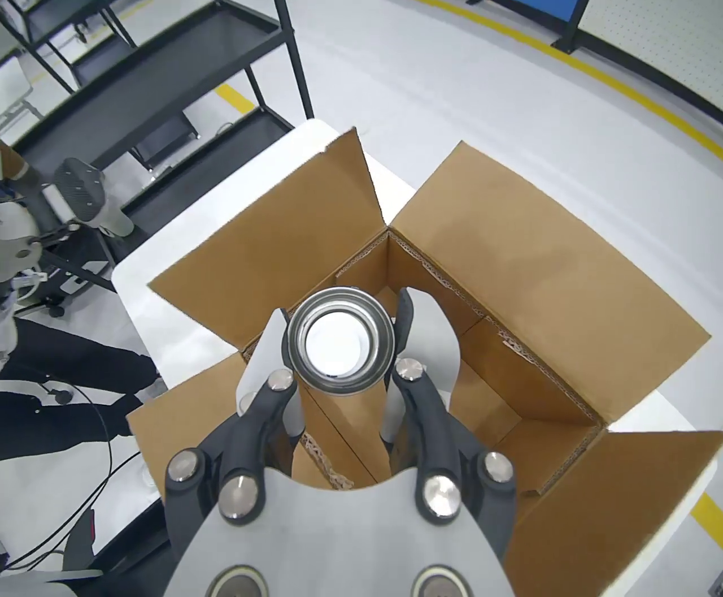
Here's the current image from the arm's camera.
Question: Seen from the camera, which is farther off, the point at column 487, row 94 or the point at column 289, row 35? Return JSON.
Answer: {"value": "point at column 487, row 94"}

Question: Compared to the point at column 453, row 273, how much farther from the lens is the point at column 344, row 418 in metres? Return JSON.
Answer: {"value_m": 0.116}

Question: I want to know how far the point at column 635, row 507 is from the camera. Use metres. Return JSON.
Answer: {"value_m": 0.146}

